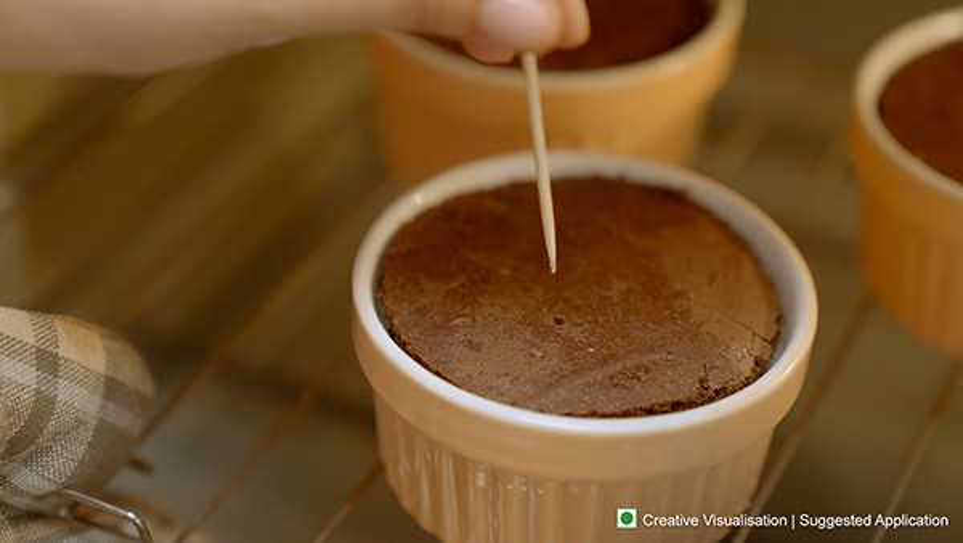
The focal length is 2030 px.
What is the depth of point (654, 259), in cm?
40.8
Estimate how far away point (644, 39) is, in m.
0.46
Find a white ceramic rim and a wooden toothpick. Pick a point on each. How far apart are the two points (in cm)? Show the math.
White ceramic rim: pixel (628, 167), depth: about 43.3 cm
Wooden toothpick: pixel (540, 155), depth: about 38.3 cm
Offset in the image plane: about 2.0 cm
Depth offset = 43.3 - 38.3 = 5.0 cm
Straight-line distance = sqrt(offset in the image plane^2 + depth offset^2) = sqrt(2.0^2 + 5.0^2) = 5.4 cm
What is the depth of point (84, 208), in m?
0.48
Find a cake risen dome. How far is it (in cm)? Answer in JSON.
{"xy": [593, 310], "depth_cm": 39.4}
